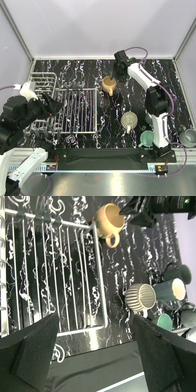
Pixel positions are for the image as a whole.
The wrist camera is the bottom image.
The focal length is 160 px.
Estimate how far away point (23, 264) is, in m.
0.424
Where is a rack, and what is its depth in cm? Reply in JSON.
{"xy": [102, 290], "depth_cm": 43.2}
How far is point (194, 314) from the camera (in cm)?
70.3
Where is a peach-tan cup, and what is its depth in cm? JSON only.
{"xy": [107, 218], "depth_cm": 54.0}
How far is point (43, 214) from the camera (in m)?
0.402
